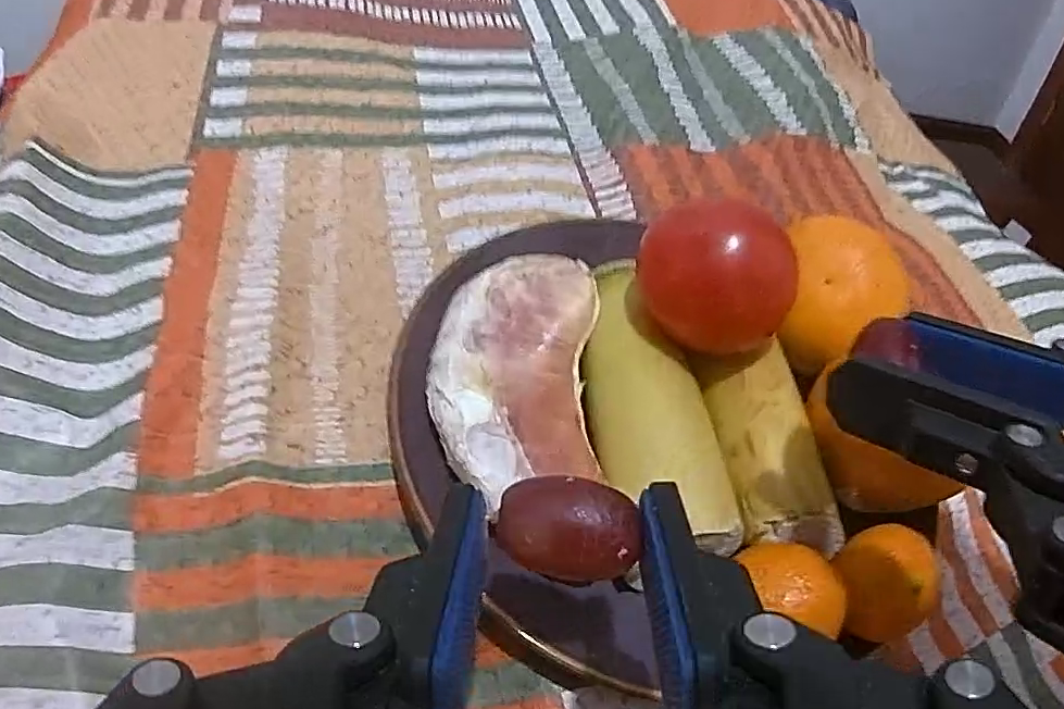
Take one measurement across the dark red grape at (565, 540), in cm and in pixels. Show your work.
True size: about 2.0 cm
Edge pixels: (559, 584), (575, 476)
Apparent size = sqrt((575 - 559)^2 + (584 - 476)^2) = 109 px
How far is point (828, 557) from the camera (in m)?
0.169
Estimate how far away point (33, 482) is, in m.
0.155
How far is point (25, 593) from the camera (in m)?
0.133
